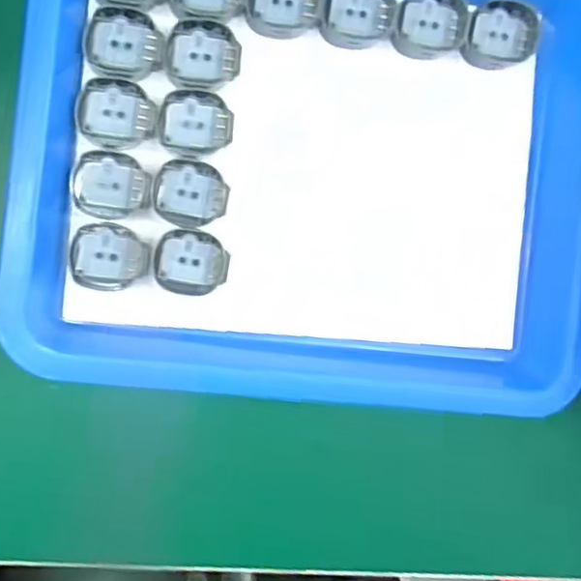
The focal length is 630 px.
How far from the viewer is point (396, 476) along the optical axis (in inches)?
15.00

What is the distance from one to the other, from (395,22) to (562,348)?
14.1 cm

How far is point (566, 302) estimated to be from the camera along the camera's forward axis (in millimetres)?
254

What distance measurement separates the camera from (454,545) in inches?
14.27

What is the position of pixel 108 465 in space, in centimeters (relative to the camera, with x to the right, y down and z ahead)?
(-11.0, 10.5, 38.5)

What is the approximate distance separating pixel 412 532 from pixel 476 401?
142 mm

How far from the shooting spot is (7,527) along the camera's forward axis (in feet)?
1.152

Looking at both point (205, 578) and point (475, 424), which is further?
point (475, 424)

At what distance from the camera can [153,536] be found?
38.2 cm

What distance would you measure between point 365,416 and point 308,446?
0.040 meters

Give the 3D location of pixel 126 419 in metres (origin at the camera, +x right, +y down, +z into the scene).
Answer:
(-0.102, 0.079, 0.393)

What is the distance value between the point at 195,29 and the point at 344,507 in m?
0.281

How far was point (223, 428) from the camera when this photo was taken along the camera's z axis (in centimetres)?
40.2

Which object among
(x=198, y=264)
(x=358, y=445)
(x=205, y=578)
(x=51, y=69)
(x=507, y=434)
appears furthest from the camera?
(x=358, y=445)

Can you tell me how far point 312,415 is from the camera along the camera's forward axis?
399 millimetres

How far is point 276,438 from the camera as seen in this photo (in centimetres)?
40.0

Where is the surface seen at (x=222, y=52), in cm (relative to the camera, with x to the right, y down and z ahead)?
(-2.6, -9.0, 23.2)

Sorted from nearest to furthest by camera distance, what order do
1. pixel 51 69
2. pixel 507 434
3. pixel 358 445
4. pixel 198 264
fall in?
pixel 51 69 < pixel 198 264 < pixel 507 434 < pixel 358 445

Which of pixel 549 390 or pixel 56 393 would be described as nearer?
pixel 549 390

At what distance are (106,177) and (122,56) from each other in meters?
0.045

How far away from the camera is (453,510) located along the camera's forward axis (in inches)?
14.37

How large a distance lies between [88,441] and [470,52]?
299 mm

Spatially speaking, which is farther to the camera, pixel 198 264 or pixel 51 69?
pixel 198 264
